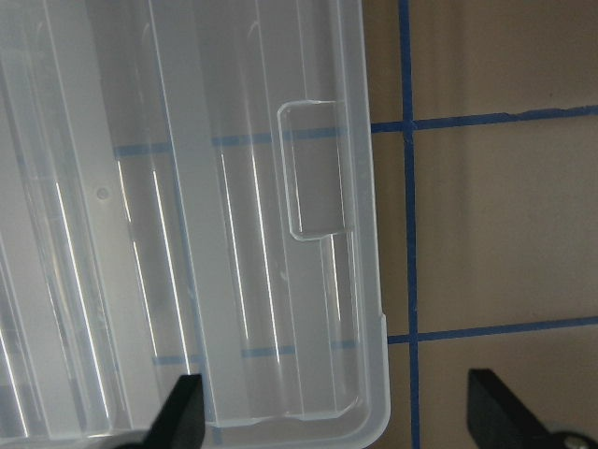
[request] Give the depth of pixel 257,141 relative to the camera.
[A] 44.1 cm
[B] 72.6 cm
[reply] [A]
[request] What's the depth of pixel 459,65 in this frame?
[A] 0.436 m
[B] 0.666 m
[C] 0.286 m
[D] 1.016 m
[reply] [A]
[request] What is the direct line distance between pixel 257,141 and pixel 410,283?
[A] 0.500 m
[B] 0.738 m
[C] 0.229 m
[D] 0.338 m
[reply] [C]
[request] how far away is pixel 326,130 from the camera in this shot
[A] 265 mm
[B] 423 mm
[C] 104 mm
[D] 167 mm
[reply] [B]
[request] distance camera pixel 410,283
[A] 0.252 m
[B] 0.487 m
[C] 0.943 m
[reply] [B]
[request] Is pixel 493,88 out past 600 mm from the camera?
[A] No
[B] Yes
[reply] [A]
